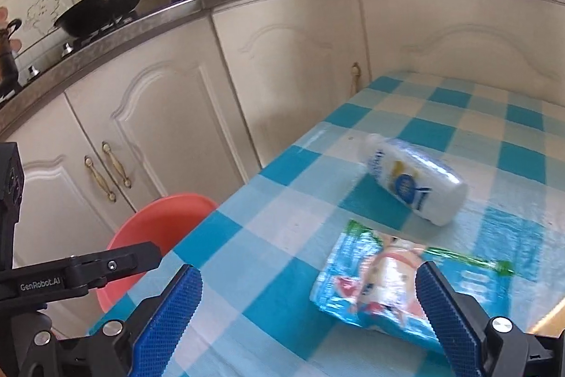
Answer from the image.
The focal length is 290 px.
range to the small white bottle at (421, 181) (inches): 7.3
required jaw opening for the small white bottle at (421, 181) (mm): 39
